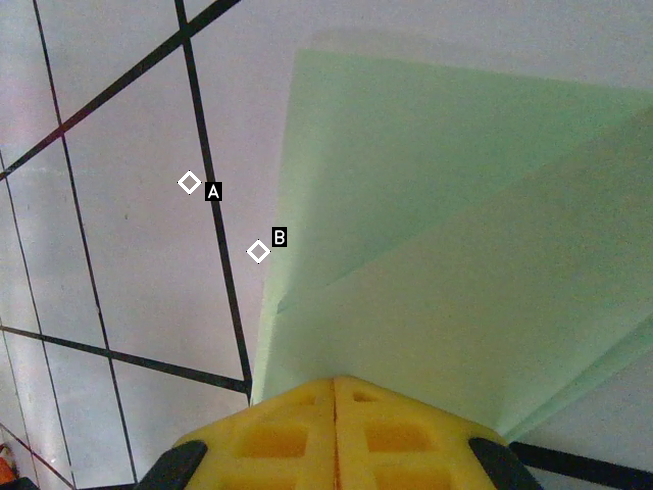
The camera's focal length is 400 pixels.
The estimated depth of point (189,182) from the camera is 0.118 m.
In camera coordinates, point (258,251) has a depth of 0.104 m.
